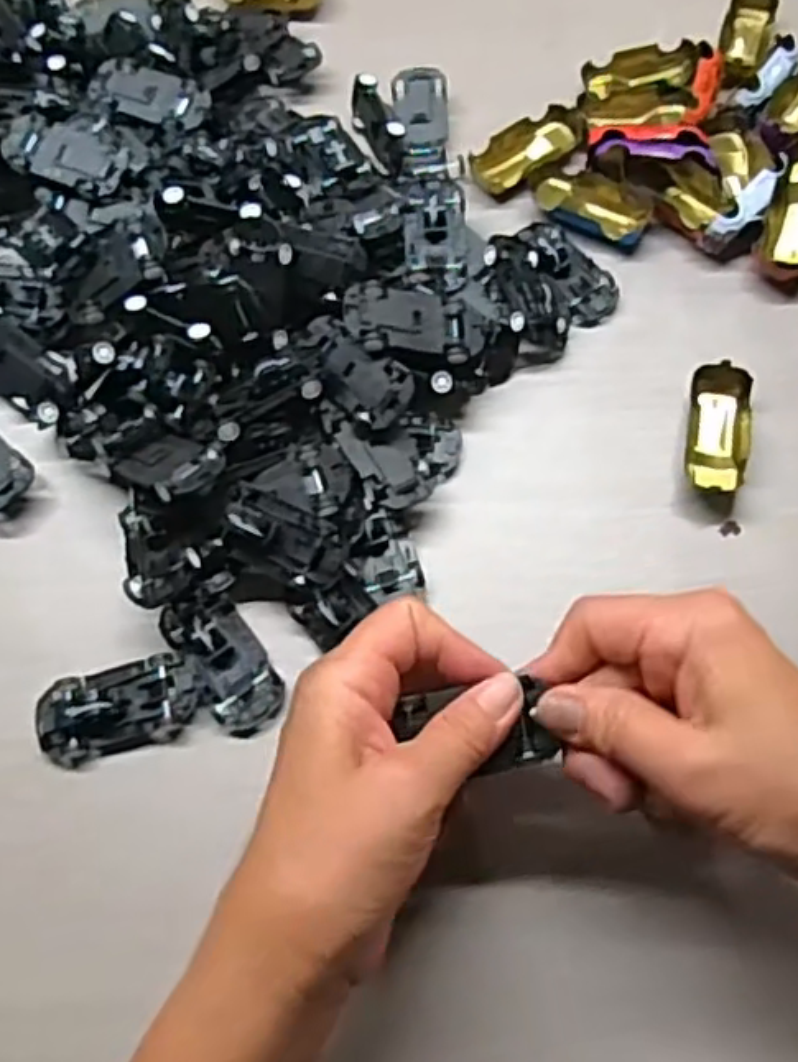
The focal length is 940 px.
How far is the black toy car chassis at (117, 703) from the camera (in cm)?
37.6
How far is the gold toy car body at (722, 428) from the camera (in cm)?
42.8
